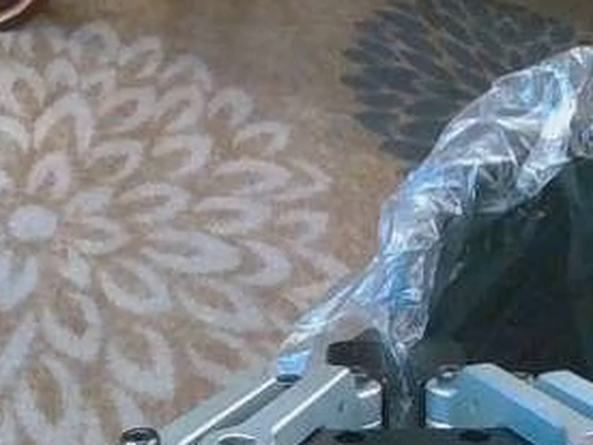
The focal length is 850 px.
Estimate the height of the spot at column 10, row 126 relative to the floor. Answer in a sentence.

The spot at column 10, row 126 is 0.0 centimeters above the floor.

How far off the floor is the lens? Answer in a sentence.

The camera is 49.0 centimeters above the floor.

